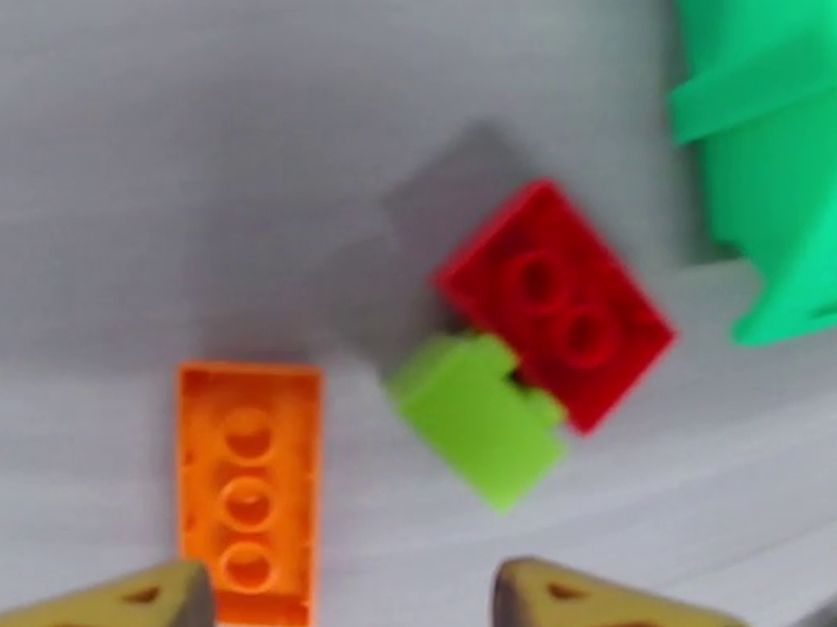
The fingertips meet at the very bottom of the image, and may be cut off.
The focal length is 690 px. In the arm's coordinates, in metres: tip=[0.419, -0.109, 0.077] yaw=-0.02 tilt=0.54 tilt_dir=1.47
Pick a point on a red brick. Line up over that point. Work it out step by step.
Red brick: pixel (553, 302)
Where the gripper would land: (334, 483)
Offset right in the image ≈ 0.045 m
Offset up in the image ≈ 0.043 m
Image right, in the arm's axes = (cos(yaw), sin(yaw)) = (cos(-0.02), sin(-0.02)) = (1.000, -0.020)
Image up, in the arm's axes = (-sin(yaw), cos(yaw)) = (0.020, 1.000)
Move = offset right × image right + offset up × image up = 0.045 × (1.000, -0.020) + 0.043 × (0.020, 1.000) = (0.046, 0.042) m
Goal = tip + move = (0.419, -0.109) + (0.046, 0.042) = (0.465, -0.067) m
Length of the move = √(0.046² + 0.042²) = 0.062 m
Lined up before the move (within 0.02 m)? 0.062 ≥ 0.02, so no
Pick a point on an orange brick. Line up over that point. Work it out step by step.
Orange brick: pixel (249, 491)
Where the gripper would land: (334, 483)
Offset right in the image ≈ -0.020 m
Offset up in the image ≈ 0.001 m
Image right, in the arm's axes = (cos(yaw), sin(yaw)) = (cos(-0.02), sin(-0.02)) = (1.000, -0.020)
Image up, in the arm's axes = (-sin(yaw), cos(yaw)) = (0.020, 1.000)
Move = offset right × image right + offset up × image up = -0.020 × (1.000, -0.020) + 0.001 × (0.020, 1.000) = (-0.020, 0.001) m
Goal = tip + move = (0.419, -0.109) + (-0.020, 0.001) = (0.399, -0.108) m
Length of the move = √((-0.020)² + 0.001²) = 0.02002 m
Lined up before the move (within 0.02 m)? 0.02002 ≥ 0.02, so no
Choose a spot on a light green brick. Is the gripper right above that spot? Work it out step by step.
Light green brick: pixel (480, 418)
Where the gripper would land: (334, 483)
Offset right in the image ≈ 0.027 m
Offset up in the image ≈ 0.021 m
Image right, in the arm's axes = (cos(yaw), sin(yaw)) = (cos(-0.02), sin(-0.02)) = (1.000, -0.020)
Image up, in the arm's axes = (-sin(yaw), cos(yaw)) = (0.020, 1.000)
Move = offset right × image right + offset up × image up = 0.027 × (1.000, -0.020) + 0.021 × (0.020, 1.000) = (0.027, 0.020) m
Goal = tip + move = (0.419, -0.109) + (0.027, 0.020) = (0.446, -0.089) m
Length of the move = √(0.027² + 0.020²) = 0.034 m
Lined up (within 0.02 m)? 0.034 ≥ 0.02, so no
